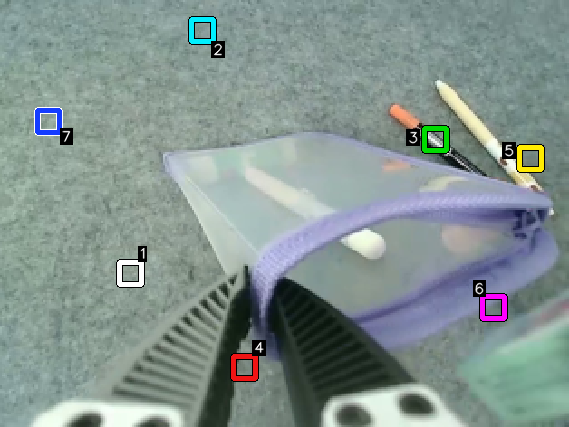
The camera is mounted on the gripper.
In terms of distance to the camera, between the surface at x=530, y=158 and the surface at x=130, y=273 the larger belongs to the surface at x=530, y=158.
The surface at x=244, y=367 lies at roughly 0.273m from the camera.
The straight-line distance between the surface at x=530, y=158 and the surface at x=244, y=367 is 0.292m.
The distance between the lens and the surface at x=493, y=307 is 0.308m.
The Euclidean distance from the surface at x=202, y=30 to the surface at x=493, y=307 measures 0.324m.
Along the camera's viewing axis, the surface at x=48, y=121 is 0.302m out.
